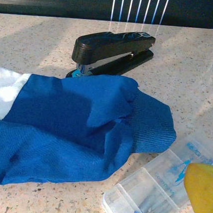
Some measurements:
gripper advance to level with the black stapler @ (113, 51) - 179 millimeters
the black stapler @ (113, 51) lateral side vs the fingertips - right
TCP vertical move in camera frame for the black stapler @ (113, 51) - up
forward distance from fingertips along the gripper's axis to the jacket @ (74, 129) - 81 millimeters
